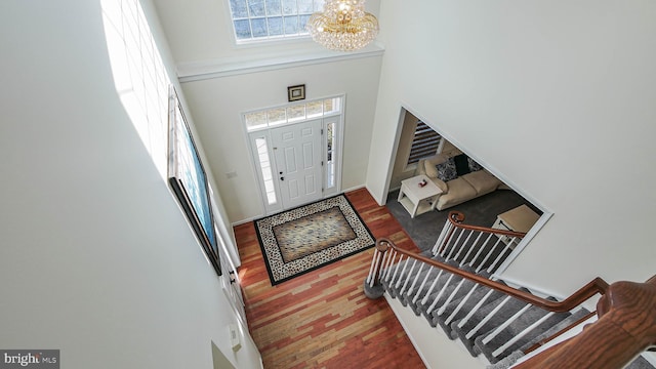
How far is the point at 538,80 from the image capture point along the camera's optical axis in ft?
6.97

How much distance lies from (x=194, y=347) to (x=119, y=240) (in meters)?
0.75

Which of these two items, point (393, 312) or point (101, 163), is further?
point (393, 312)

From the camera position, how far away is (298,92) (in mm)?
3658

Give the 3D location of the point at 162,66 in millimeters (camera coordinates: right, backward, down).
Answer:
(-1387, -2244, -992)

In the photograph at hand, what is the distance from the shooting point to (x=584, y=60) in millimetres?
1838

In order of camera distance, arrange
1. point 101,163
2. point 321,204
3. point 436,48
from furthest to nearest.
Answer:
1. point 321,204
2. point 436,48
3. point 101,163

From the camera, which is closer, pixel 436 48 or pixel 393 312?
pixel 436 48

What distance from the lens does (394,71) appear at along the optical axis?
3.71 metres

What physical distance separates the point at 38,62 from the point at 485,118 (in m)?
3.01

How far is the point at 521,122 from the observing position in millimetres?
2328

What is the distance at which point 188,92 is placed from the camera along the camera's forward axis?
3158 millimetres

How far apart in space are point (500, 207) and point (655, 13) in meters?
4.13

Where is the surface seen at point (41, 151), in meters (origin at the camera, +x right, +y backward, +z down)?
(-0.58, -0.54, -0.07)

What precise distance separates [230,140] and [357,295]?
2.78m

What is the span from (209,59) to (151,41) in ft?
4.30

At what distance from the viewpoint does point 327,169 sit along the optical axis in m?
4.82

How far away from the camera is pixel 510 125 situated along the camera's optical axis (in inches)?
95.2

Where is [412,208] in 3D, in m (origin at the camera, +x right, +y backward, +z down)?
(1.55, -4.91, 0.44)

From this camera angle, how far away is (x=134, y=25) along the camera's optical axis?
1.63 m

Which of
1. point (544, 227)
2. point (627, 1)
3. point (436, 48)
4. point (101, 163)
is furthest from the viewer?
point (436, 48)

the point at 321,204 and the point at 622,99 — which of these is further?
the point at 321,204

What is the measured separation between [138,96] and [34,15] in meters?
0.71
